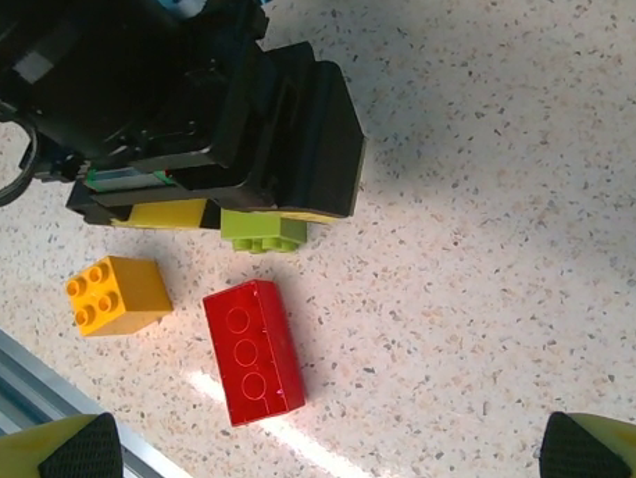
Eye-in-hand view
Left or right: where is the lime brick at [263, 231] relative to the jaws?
Left.

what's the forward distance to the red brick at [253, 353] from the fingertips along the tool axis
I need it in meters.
Estimated 0.138 m.

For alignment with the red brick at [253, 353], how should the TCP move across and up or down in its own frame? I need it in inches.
In the gripper's frame, pointing the fingers straight at the red brick at [253, 353] calls for a shift of 1.4 in to the left and 3.5 in down.

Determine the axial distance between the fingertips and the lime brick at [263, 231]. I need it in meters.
The lime brick at [263, 231] is 0.160 m ahead.

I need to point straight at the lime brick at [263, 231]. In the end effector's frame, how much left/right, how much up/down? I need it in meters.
Move the gripper 0.030 m to the left and 0.036 m down.

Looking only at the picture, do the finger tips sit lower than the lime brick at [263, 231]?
Yes.

